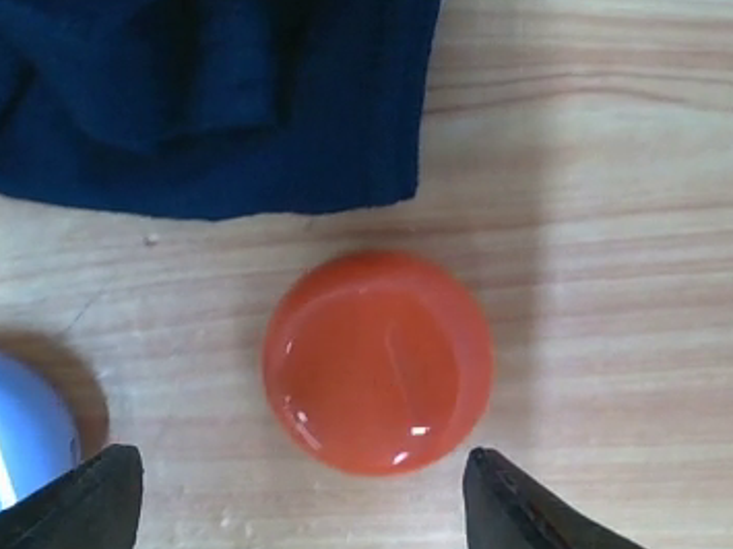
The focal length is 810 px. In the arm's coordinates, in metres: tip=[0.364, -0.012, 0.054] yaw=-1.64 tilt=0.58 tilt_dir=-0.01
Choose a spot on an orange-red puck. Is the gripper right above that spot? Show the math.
Orange-red puck: pixel (378, 343)
Spot straight below the gripper: (309, 424)
Gap right in the picture ≈ 0.015 m
Gap up in the picture ≈ 0.018 m
Picture right, in the arm's axes = (cos(yaw), sin(yaw)) = (cos(-1.64), sin(-1.64)) = (-0.069, -0.998)
Picture up, in the arm's axes = (-sin(yaw), cos(yaw)) = (0.998, -0.069)
Move = gap right × picture right + gap up × picture up = 0.015 × (-0.069, -0.998) + 0.018 × (0.998, -0.069) = (0.017, -0.016) m
Target = tip + move = (0.364, -0.012) + (0.017, -0.016) = (0.381, -0.028) m
Distance to move = √(0.017² + (-0.016)²) = 0.023 m
Lined up (within 0.02 m)? 0.023 ≥ 0.02, so no
